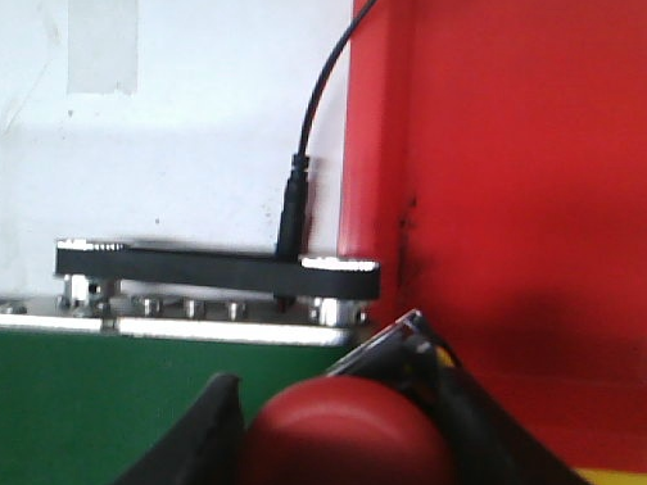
Guess how far the surface at column 333, row 440 is from the lens. (Unit: centimetres) Use a full sentence. Along the camera's viewing axis, the surface at column 333, row 440 is 9.2 cm out.
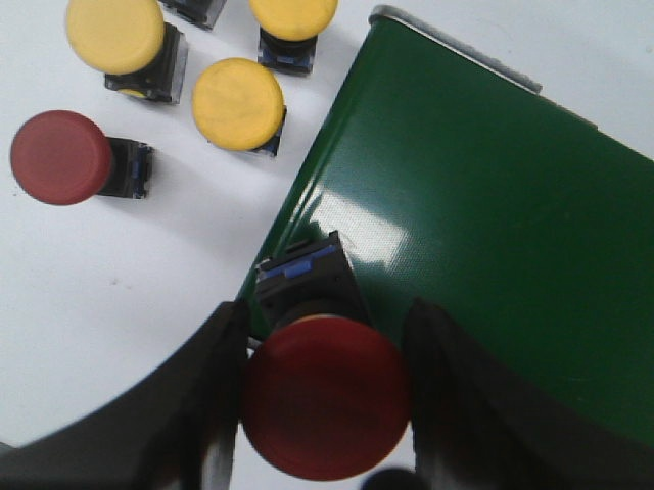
Guess how far the surface at column 597, row 460 is from the lens. (Unit: centimetres) Use a full sentence. Along the camera's viewing axis, the surface at column 597, row 460 is 6.2 cm out.
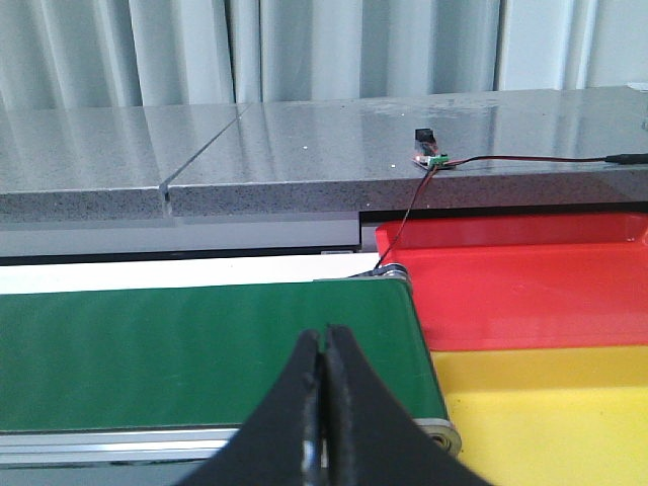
Guess how far the surface at column 358, row 170 is from the lens. (Unit: centimetres) Use a full sentence. Along the camera's viewing axis, the surface at column 358, row 170 is 59.4 cm out.
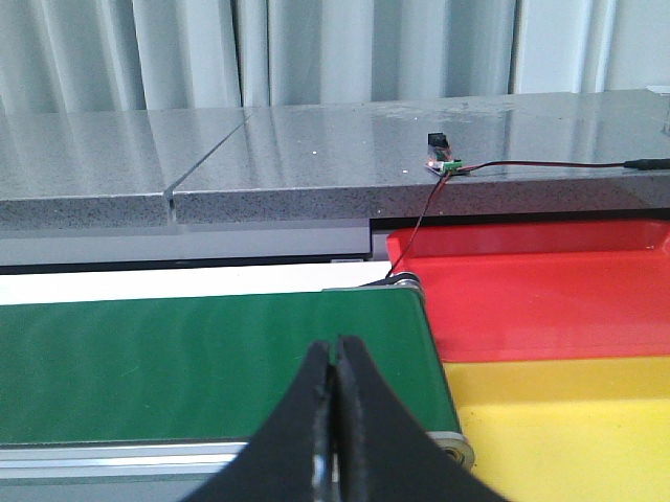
Guess how far the surface at column 454, row 30 is from the lens. (Unit: centimetres) Use a full sentence. Along the camera's viewing axis, the surface at column 454, row 30 is 112.5 cm out.
